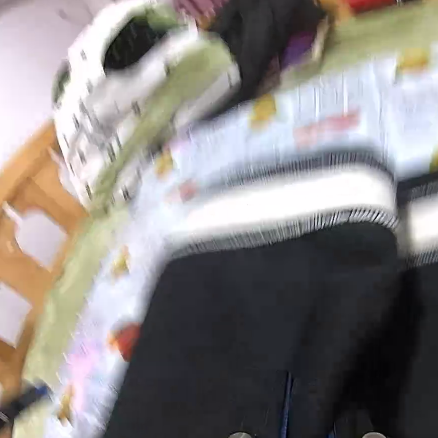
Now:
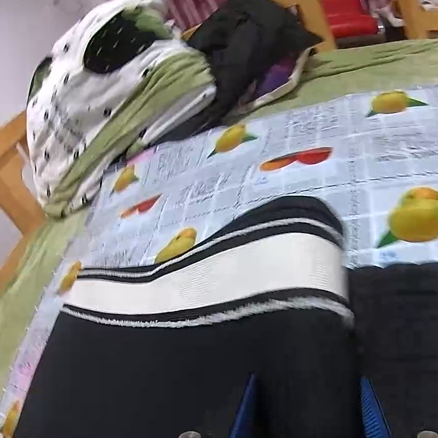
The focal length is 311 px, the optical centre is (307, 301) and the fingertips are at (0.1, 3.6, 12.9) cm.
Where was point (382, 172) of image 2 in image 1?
[412, 129]
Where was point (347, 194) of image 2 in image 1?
[381, 152]
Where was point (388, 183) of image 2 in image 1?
[419, 138]
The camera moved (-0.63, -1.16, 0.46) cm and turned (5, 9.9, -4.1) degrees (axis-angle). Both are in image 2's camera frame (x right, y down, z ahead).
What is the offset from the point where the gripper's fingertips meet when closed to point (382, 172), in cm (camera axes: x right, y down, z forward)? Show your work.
In image 1: (412, 129)
Lens distortion: too large to triangulate
Estimated depth ≈ 27.0 cm
Right of the camera ≈ 7.1 cm
Down from the camera ≈ -12.1 cm
Offset = (right, down, depth) - fingertips = (7.1, -12.1, 27.0) - (0.1, 3.6, 12.9) = (7.0, -15.7, 14.1) cm
Is that point where the fingertips would close? no
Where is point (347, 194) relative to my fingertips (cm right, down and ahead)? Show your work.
In image 1: (381, 152)
Lens distortion: too large to triangulate
Estimated depth ≈ 26.8 cm
Right of the camera ≈ 3.6 cm
Down from the camera ≈ -9.7 cm
Offset = (right, down, depth) - fingertips = (3.6, -9.7, 26.8) - (0.1, 3.6, 12.9) = (3.5, -13.3, 13.9) cm
Is that point where the fingertips would close? no
